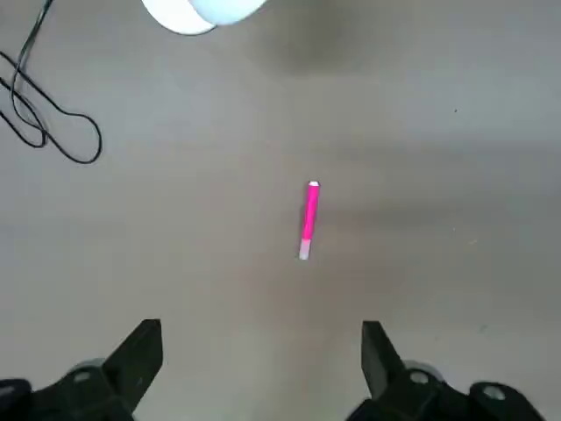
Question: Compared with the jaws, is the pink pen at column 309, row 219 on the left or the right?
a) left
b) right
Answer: b

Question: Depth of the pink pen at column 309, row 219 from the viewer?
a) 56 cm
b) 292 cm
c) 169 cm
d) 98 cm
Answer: a

